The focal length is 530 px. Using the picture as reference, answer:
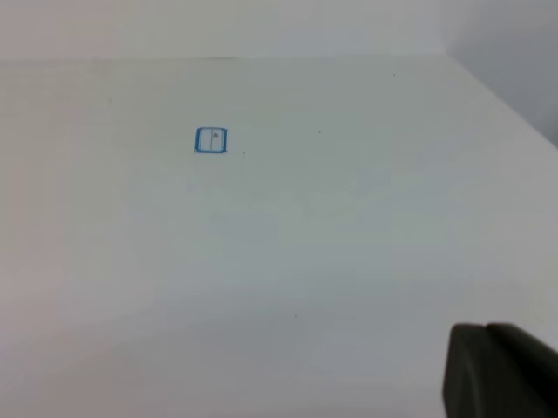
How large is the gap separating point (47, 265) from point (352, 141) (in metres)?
0.242

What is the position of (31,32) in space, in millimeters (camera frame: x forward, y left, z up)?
(480, 213, 173)

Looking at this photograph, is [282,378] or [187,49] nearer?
[282,378]

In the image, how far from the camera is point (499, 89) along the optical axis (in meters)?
0.590

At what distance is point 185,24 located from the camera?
0.493 metres

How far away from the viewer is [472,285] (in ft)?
0.999

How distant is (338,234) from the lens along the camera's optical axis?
12.93 inches

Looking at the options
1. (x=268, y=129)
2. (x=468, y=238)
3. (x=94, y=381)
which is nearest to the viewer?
(x=94, y=381)

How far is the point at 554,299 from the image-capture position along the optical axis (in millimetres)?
301

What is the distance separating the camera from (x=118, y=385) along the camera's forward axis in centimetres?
23.6

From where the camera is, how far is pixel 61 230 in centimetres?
31.0

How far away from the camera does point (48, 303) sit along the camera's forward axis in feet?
0.875

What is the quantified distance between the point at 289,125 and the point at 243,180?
0.087 metres

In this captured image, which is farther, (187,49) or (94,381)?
(187,49)

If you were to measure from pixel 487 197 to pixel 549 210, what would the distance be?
4.1cm

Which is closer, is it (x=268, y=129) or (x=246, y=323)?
(x=246, y=323)

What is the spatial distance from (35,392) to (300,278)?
5.60 inches

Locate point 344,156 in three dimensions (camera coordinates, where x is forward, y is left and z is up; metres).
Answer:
(0.398, -0.057, 0.051)

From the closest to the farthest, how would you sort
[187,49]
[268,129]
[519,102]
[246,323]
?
[246,323] → [268,129] → [187,49] → [519,102]

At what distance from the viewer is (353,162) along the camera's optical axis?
39.3cm

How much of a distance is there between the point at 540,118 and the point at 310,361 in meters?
0.511

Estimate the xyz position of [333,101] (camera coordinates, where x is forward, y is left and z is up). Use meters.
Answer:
(0.465, -0.056, 0.108)
